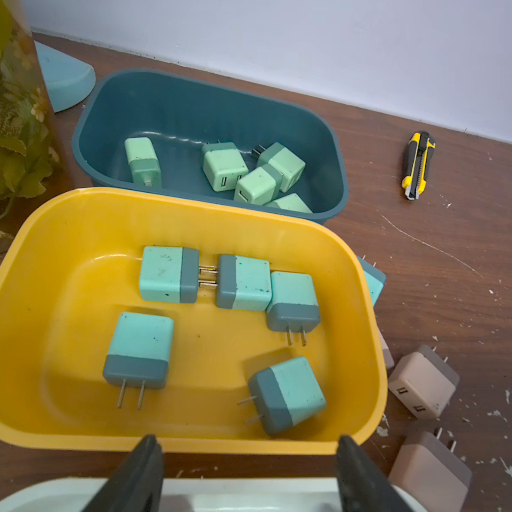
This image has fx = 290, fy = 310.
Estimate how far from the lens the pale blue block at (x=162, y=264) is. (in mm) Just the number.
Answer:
237
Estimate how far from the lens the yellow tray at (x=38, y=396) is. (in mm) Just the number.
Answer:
193
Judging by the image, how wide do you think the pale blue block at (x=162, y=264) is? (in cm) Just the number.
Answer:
3.2
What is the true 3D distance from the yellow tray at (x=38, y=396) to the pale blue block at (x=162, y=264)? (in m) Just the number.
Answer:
0.118
